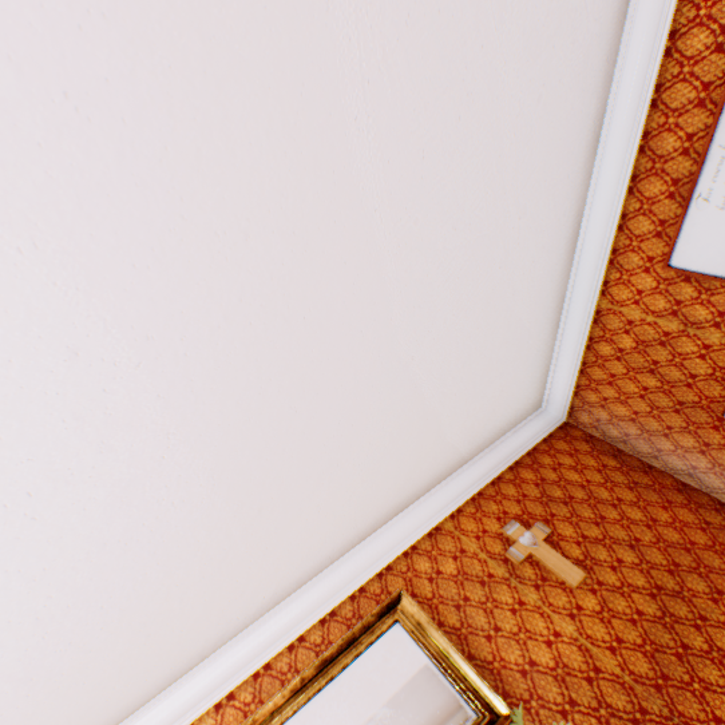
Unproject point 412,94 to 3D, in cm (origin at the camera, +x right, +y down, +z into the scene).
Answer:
(23, -124, 205)

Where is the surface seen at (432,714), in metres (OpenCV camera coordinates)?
(0.42, 2.11, 2.49)

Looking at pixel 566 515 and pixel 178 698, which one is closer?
pixel 178 698

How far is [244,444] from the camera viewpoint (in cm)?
223

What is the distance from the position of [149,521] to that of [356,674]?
1.72m

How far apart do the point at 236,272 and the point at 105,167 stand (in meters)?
0.59

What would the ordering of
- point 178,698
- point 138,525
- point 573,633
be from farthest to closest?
point 573,633 > point 178,698 > point 138,525

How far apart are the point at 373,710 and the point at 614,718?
1.39 m

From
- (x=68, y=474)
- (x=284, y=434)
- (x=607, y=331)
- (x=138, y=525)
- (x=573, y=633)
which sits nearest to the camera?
(x=68, y=474)

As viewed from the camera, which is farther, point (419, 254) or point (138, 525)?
point (419, 254)

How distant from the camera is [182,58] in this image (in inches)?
56.2

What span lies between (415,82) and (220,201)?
1.10m

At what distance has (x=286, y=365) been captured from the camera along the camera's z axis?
221cm

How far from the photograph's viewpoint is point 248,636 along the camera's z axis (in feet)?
9.29

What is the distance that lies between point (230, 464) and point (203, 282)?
99 cm

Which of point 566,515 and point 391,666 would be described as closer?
point 391,666

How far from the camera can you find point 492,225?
9.27 feet

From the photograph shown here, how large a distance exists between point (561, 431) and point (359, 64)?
3.80 m

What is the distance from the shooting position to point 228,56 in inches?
59.5

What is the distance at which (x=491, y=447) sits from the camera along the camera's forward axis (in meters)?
4.11

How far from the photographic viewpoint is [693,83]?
9.09ft

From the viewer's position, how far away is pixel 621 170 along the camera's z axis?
3.21 meters

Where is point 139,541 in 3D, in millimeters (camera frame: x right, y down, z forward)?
(-1109, 889, 2052)
